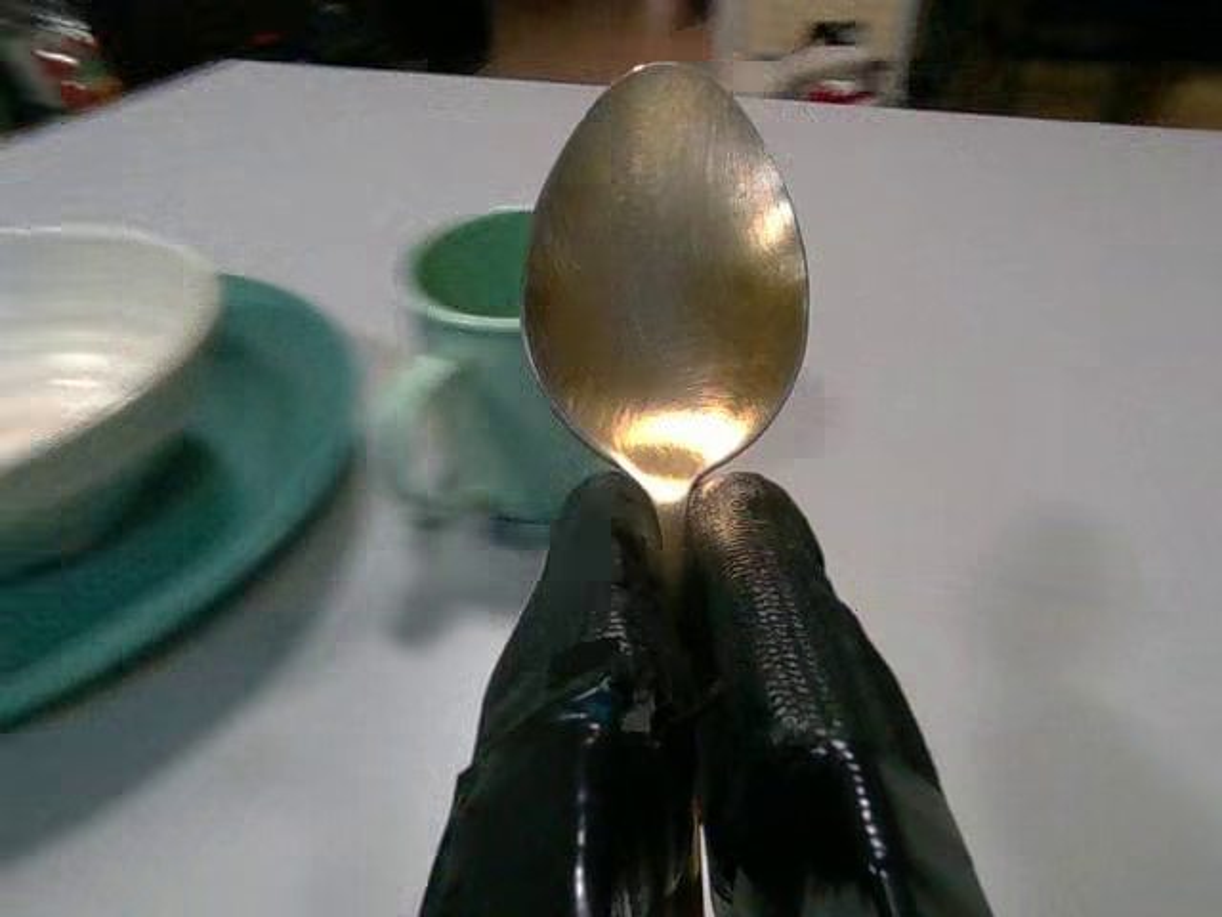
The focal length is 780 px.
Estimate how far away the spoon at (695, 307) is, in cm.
11.9
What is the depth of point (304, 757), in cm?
20.0
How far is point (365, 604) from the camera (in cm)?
23.7
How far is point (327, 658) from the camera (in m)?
0.22
